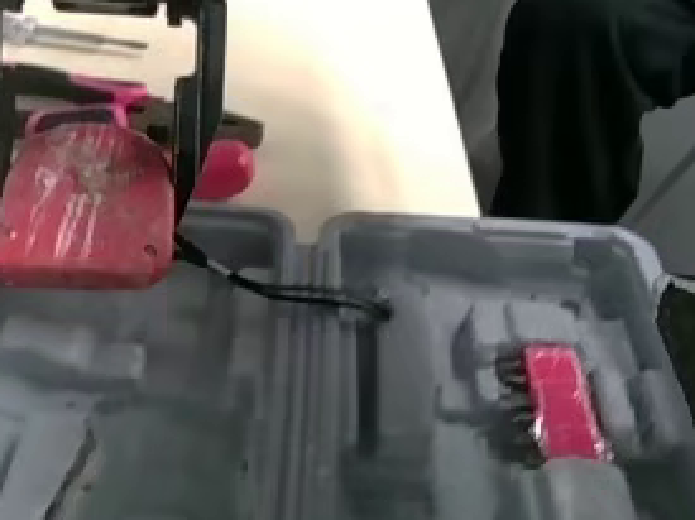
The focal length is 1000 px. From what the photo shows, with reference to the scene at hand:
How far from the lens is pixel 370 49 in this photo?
50.7 centimetres

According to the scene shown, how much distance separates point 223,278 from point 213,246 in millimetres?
23

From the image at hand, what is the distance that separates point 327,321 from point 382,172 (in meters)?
0.115

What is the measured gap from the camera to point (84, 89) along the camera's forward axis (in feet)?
1.434

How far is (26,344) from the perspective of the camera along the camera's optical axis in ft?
1.010

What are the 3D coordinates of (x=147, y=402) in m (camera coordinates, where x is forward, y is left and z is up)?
(0.298, 0.060, -0.043)

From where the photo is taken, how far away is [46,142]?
13.11 inches

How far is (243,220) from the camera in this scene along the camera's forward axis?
360 mm

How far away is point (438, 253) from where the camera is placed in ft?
1.188

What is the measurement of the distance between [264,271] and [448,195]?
0.332ft

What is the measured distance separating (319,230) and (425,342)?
0.204ft

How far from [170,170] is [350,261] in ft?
0.233

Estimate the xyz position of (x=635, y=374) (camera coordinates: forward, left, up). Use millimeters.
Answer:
(323, -88, -35)

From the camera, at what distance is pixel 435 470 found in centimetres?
28.7

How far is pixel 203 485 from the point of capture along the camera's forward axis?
10.84 inches

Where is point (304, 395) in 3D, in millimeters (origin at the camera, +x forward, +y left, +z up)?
(299, 13, -40)

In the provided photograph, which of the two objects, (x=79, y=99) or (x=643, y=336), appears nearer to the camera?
(x=643, y=336)

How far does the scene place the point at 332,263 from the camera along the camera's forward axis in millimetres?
346

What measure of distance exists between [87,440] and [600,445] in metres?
0.145
